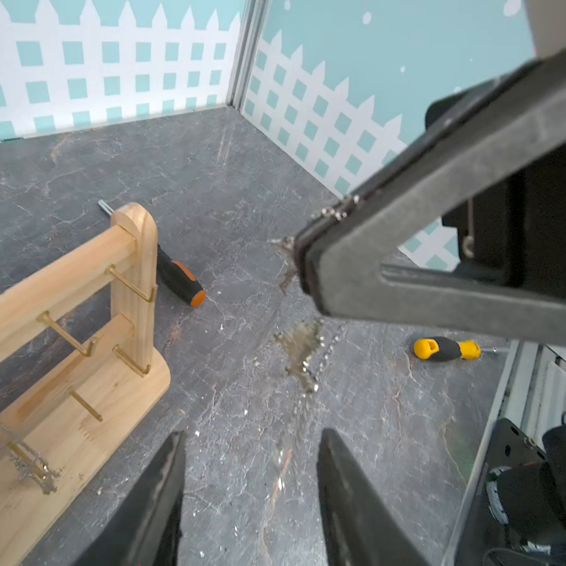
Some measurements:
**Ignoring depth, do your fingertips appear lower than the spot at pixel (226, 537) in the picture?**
no

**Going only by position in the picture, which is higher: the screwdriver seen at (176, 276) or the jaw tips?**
the screwdriver seen at (176, 276)

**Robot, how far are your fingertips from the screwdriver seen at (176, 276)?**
293 millimetres

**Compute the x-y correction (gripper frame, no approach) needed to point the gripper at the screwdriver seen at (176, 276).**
87 millimetres left, 81 millimetres down

